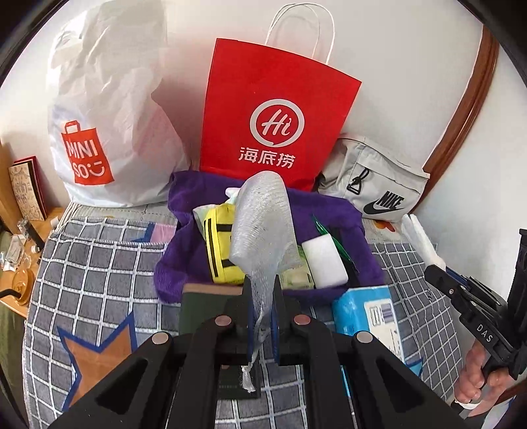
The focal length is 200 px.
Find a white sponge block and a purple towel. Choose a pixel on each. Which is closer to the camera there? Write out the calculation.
White sponge block: at (326, 267), depth ≈ 28.7 cm
Purple towel: at (183, 262), depth ≈ 24.7 cm
Compare the depths: 24.7 < 28.7
Closer: purple towel
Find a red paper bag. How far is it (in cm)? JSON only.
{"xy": [277, 108], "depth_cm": 26.2}
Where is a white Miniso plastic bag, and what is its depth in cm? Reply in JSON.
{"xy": [116, 148], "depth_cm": 18.5}
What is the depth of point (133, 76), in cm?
14.0
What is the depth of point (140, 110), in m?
0.175
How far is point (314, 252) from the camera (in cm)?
30.4
